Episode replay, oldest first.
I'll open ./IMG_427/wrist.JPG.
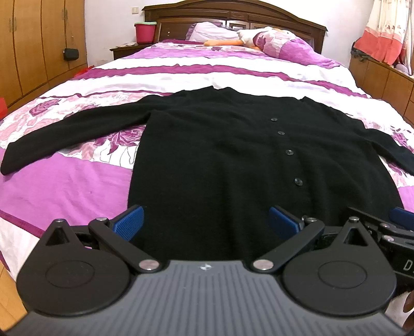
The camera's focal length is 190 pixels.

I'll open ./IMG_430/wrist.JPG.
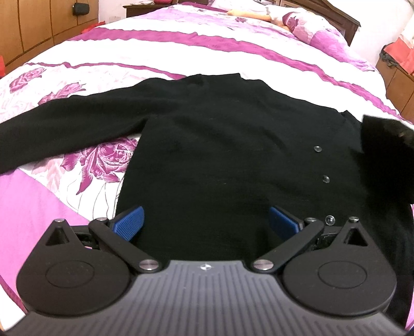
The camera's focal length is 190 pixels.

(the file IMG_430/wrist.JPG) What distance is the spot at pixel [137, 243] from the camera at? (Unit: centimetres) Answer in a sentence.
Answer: By my estimate, the spot at pixel [137, 243] is 13.1 cm from the camera.
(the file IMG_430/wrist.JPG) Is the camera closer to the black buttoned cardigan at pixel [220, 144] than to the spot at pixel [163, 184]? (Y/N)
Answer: N.
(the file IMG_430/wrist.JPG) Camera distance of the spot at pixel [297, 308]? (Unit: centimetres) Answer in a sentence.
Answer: By my estimate, the spot at pixel [297, 308] is 3.7 cm from the camera.
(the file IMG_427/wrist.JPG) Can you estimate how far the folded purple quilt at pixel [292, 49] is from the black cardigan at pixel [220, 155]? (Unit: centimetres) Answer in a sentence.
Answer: Going straight from the black cardigan at pixel [220, 155] to the folded purple quilt at pixel [292, 49] covers 112.4 cm.
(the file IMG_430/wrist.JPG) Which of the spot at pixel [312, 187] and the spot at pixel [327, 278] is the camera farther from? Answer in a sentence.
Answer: Of the pair the spot at pixel [312, 187] and the spot at pixel [327, 278], the one farther out is the spot at pixel [312, 187].
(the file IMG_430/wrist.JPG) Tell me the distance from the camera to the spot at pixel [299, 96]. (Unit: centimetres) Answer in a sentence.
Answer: The distance between the lens and the spot at pixel [299, 96] is 34.2 cm.
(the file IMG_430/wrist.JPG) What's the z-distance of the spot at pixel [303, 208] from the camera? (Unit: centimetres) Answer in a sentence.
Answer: The camera's distance to the spot at pixel [303, 208] comes out to 17.4 cm.
